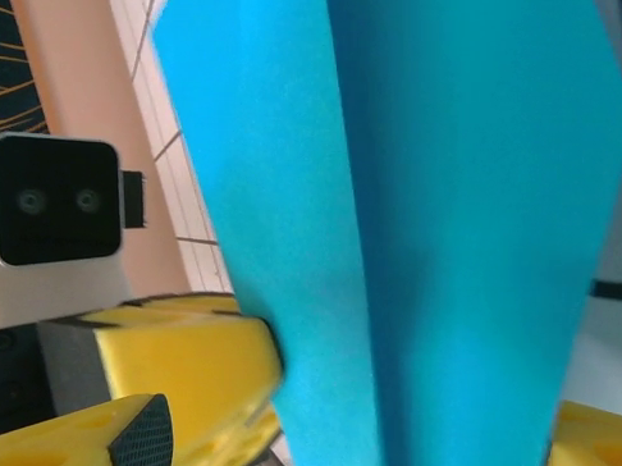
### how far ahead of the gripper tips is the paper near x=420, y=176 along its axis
approx. 0.9 centimeters

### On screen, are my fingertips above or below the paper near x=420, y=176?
below

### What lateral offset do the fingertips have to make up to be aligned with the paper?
right 1.5 centimeters

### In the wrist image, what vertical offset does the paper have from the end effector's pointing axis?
up 4.4 centimeters

